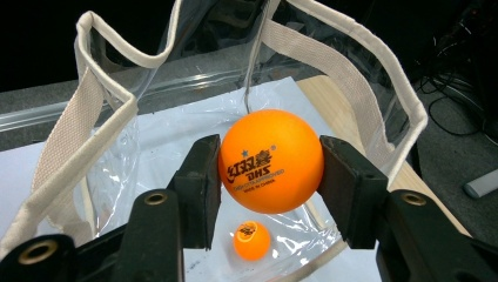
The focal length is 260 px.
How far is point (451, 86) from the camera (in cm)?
149.4
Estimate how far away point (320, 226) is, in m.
0.311
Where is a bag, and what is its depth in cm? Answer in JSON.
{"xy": [291, 39], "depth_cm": 24.6}
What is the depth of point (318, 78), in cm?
48.0
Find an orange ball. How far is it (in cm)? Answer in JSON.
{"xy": [251, 236], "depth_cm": 26.2}
